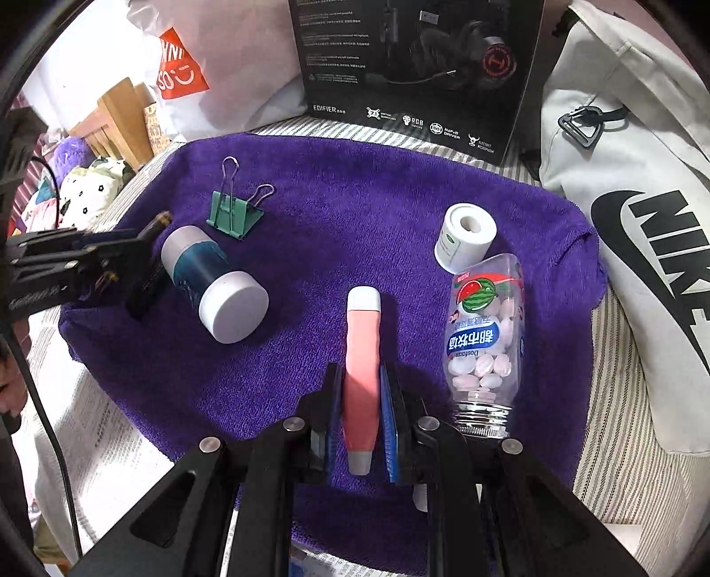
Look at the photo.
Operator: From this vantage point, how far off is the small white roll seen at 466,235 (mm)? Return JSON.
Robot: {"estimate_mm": 126}
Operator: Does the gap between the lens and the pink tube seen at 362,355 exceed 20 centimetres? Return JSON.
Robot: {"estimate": false}
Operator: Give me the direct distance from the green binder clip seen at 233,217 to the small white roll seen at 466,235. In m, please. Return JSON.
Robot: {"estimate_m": 0.146}
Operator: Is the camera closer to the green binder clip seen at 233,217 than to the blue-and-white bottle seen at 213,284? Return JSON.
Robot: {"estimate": false}
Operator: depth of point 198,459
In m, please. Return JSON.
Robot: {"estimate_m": 0.055}
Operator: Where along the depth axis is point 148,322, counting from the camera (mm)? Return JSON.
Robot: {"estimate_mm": 147}
